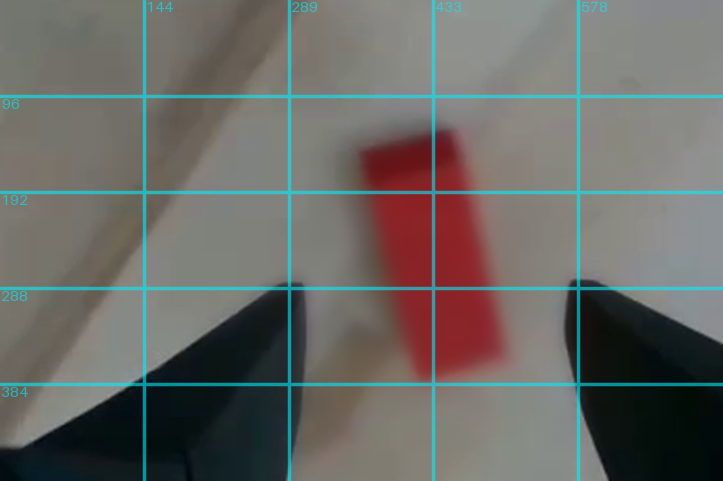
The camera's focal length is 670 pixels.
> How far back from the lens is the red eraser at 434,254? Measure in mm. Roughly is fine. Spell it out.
One hundred thirty-eight millimetres
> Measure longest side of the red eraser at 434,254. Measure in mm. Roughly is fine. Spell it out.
Fifty-one millimetres
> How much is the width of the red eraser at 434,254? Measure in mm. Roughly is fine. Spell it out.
Twenty-two millimetres
